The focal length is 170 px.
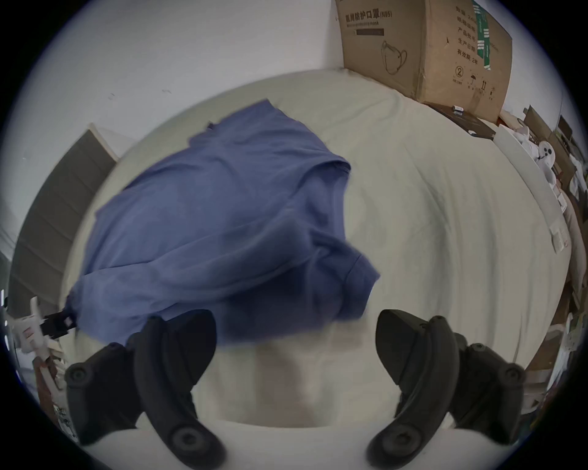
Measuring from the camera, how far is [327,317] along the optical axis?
0.394ft

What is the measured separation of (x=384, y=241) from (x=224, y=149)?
25.4 centimetres

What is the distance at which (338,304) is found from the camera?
12.1 cm

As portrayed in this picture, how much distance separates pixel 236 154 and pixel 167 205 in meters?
0.127

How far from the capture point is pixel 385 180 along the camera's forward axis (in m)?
0.175

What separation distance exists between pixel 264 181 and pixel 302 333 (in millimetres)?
160

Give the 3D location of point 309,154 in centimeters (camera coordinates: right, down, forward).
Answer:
(1.9, -9.8, 19.5)

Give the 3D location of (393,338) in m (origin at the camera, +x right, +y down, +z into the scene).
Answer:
(0.063, 0.066, 0.086)

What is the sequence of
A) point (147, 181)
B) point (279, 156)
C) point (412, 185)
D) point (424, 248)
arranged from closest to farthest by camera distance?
point (424, 248), point (412, 185), point (279, 156), point (147, 181)

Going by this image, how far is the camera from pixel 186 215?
19.1 cm

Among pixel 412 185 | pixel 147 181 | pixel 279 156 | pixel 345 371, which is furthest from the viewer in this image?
pixel 147 181

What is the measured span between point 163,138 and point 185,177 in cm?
44.7

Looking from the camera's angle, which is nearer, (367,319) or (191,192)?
(367,319)

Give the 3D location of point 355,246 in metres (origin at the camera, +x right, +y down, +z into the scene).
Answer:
(0.054, 0.010, 0.145)

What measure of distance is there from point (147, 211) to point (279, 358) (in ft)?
0.940

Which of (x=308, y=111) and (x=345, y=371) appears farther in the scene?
(x=308, y=111)

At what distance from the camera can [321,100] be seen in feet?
1.047

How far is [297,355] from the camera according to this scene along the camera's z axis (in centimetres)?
11.0

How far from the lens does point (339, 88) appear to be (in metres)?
0.361

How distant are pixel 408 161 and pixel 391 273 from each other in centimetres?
15.9

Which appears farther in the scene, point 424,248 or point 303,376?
point 424,248

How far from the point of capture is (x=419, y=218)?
146mm

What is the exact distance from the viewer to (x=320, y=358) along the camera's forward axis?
10.6 cm
